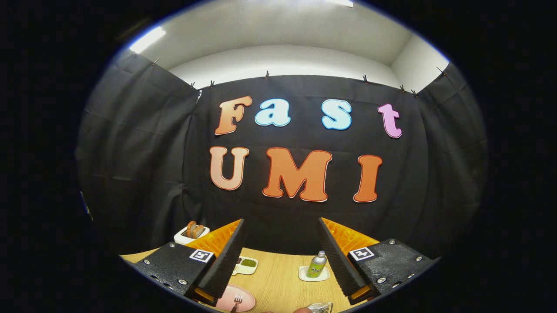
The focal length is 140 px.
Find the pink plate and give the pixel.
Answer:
(246, 299)

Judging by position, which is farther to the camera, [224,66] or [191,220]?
[224,66]

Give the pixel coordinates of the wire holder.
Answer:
[320,307]

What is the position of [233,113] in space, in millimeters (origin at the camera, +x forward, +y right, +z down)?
(905, -340, -390)

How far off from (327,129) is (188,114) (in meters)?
1.09

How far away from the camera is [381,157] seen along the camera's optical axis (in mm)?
693

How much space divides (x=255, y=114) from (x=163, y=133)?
700mm

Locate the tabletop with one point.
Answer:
(283, 278)

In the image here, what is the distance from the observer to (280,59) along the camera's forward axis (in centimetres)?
94.3

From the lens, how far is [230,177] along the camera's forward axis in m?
0.85

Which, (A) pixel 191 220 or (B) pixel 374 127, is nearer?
(B) pixel 374 127

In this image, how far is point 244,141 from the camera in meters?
0.86

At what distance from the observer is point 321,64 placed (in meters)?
0.87

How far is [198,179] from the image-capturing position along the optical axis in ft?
3.00

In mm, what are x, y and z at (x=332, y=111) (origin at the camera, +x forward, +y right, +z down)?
(778, 301, -350)

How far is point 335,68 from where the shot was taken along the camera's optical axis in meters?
0.85

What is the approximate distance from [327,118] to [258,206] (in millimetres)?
717

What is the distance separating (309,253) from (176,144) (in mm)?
1266

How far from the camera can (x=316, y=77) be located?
32.57 inches

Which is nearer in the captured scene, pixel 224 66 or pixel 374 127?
pixel 374 127
